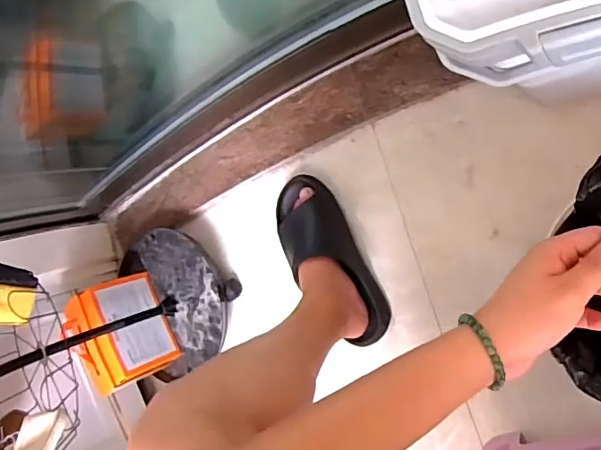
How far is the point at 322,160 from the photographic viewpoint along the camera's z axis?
0.893 meters

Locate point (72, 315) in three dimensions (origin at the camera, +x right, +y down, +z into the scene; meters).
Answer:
(-0.434, 0.132, 0.959)

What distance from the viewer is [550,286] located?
325mm

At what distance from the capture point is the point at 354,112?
32.99 inches

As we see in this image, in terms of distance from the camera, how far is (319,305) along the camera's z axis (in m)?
0.744

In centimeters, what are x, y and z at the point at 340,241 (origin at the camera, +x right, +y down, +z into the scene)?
(6.2, 2.6, 84.9)

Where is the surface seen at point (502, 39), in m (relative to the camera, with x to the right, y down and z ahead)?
(0.110, -0.116, 0.306)

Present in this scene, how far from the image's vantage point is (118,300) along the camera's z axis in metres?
0.927

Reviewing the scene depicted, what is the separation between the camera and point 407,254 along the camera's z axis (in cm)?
81.4

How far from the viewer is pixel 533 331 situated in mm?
322

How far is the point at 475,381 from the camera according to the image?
0.329m

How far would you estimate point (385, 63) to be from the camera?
31.32 inches
